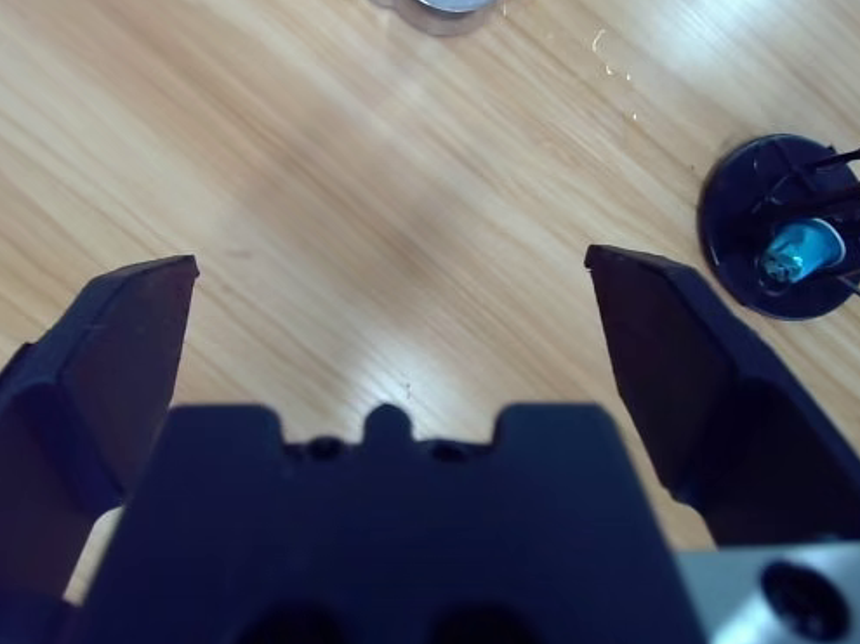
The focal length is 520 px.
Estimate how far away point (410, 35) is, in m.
0.297
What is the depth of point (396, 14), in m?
0.297
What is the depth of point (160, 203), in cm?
27.8
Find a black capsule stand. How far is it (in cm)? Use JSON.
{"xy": [782, 177], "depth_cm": 29.9}
